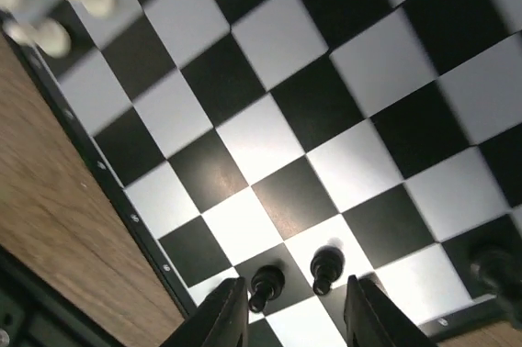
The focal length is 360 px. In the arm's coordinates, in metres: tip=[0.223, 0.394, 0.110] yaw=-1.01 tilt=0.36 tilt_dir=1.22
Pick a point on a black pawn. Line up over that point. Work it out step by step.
Black pawn: pixel (327, 262)
Spot straight below the gripper: (331, 219)
Gap right in the image ≈ -0.001 m
Gap up in the image ≈ -0.019 m
Image right, in the arm's axes = (cos(yaw), sin(yaw)) = (cos(-1.01), sin(-1.01)) = (0.532, -0.847)
Image up, in the arm's axes = (-sin(yaw), cos(yaw)) = (0.847, 0.532)
Move = gap right · image right + gap up · image up = -0.001 · (0.532, -0.847) + (-0.019) · (0.847, 0.532) = (-0.017, -0.009) m
Goal = tip + move = (0.223, 0.394) + (-0.017, -0.009) = (0.206, 0.385) m
Length of the move = √((-0.017)² + (-0.009)²) = 0.019 m
Lined up before moving (within 0.02 m)? 0.019 < 0.02, so yes
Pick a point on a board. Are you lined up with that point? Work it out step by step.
Board: pixel (270, 106)
Spot straight below the gripper: (331, 219)
Gap right in the image ≈ -0.029 m
Gap up in the image ≈ 0.052 m
Image right, in the arm's axes = (cos(yaw), sin(yaw)) = (cos(-1.01), sin(-1.01)) = (0.532, -0.847)
Image up, in the arm's axes = (-sin(yaw), cos(yaw)) = (0.847, 0.532)
Move = gap right · image right + gap up · image up = -0.029 · (0.532, -0.847) + 0.052 · (0.847, 0.532) = (0.029, 0.052) m
Goal = tip + move = (0.223, 0.394) + (0.029, 0.052) = (0.252, 0.446) m
Length of the move = √(0.029² + 0.052²) = 0.060 m
Lined up (within 0.02 m)? 0.060 ≥ 0.02, so no
